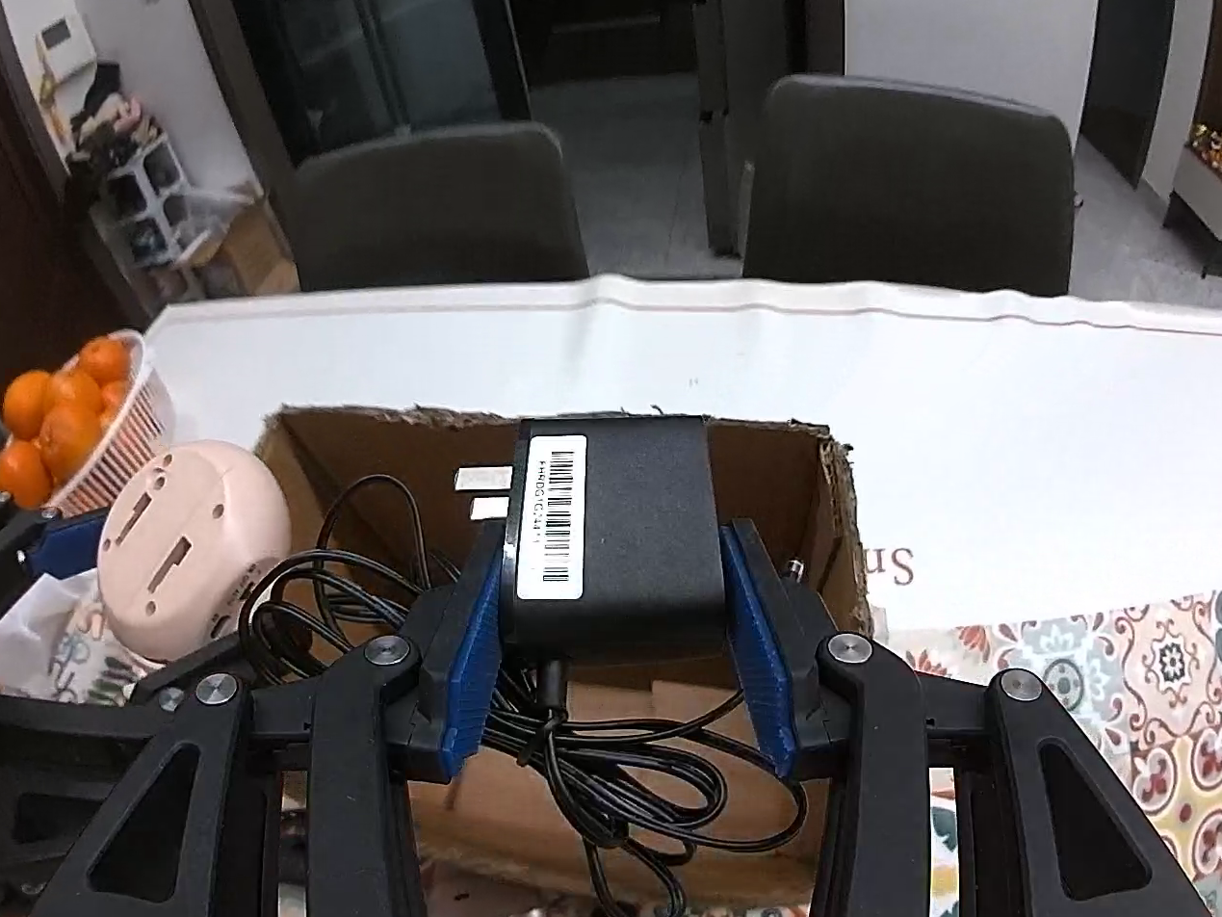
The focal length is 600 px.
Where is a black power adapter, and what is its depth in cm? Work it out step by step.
Pixel: (613, 557)
Opposite edges: (505, 543), (719, 536)
Apparent size = sqrt((719 - 505)**2 + (543 - 536)**2) = 214 px
True size ~ 3.9 cm
Depth = focal length * true size / apparent size = 600 * 3.9 / 214 = 10.9 cm
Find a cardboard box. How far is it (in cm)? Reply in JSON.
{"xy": [496, 818], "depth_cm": 22.3}
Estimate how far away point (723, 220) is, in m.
1.646
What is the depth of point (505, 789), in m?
0.233
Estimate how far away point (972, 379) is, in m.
0.379
